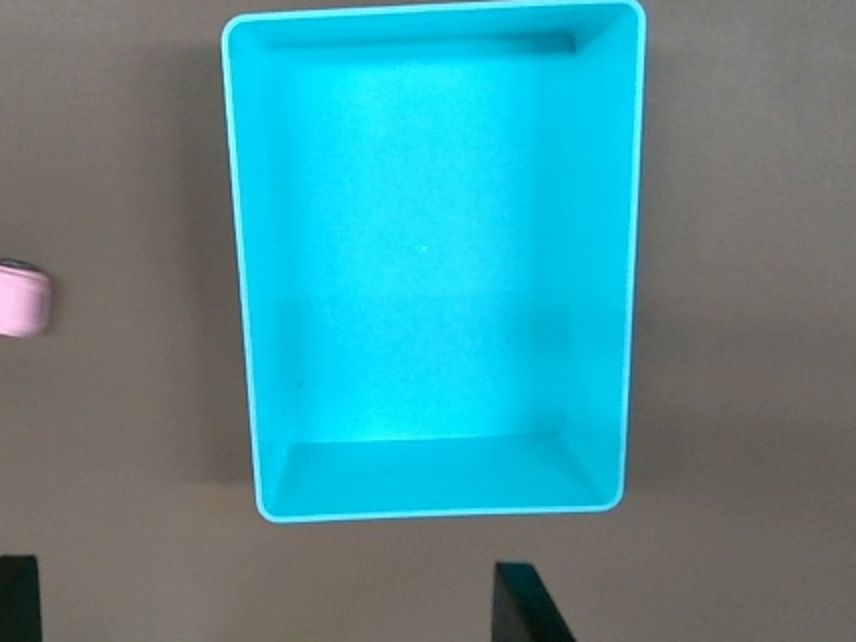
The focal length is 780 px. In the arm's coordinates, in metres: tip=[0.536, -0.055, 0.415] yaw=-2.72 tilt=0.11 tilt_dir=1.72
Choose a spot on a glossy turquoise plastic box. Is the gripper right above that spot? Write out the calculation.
Glossy turquoise plastic box: at (437, 159)
Going straight down, the gripper lands at: (320, 251)
Error right in the picture ≈ 0.084 m
Error up in the picture ≈ 0.067 m
Picture right, in the arm's axes = (cos(yaw), sin(yaw)) = (cos(-2.72), sin(-2.72)) = (-0.912, -0.409)
Picture up, in the arm's axes = (-sin(yaw), cos(yaw)) = (0.409, -0.912)
Move = error right × picture right + error up × picture up = 0.084 × (-0.912, -0.409) + 0.067 × (0.409, -0.912) = (-0.049, -0.095) m
Target = tip + move = (0.536, -0.055) + (-0.049, -0.095) = (0.487, -0.150) m
Length of the move = √((-0.049)² + (-0.095)²) = 0.107 m
Lined up (within 0.02 m)? 0.107 ≥ 0.02, so no
